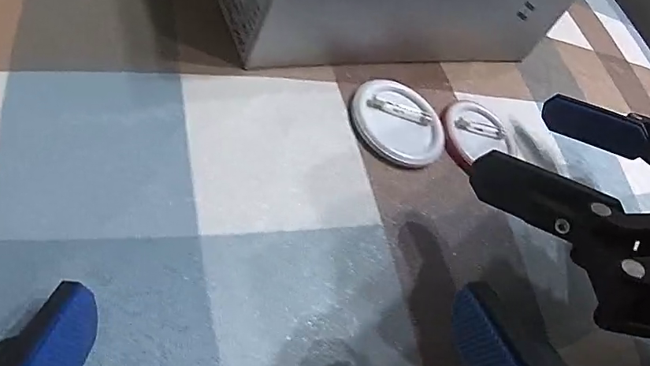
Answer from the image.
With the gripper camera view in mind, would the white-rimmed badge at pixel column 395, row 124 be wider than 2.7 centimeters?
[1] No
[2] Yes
[2] Yes

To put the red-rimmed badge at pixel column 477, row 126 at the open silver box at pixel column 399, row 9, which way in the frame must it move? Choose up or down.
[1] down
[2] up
[2] up

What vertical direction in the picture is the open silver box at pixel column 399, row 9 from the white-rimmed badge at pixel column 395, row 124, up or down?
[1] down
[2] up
[2] up

